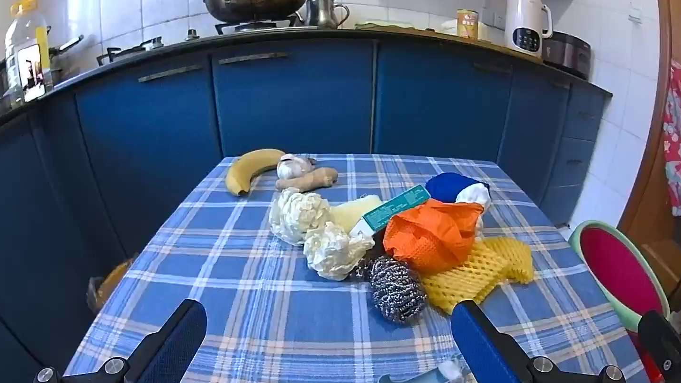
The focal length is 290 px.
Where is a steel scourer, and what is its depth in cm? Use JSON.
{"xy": [395, 289], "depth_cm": 21.7}
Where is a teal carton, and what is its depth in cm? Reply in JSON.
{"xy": [393, 211], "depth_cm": 27.7}
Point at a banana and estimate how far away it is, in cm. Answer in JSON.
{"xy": [251, 169], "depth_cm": 45.0}
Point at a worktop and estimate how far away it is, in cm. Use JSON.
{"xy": [263, 368], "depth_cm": 19.2}
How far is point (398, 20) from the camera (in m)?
1.008
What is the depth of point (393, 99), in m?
0.686
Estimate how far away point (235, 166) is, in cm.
42.8
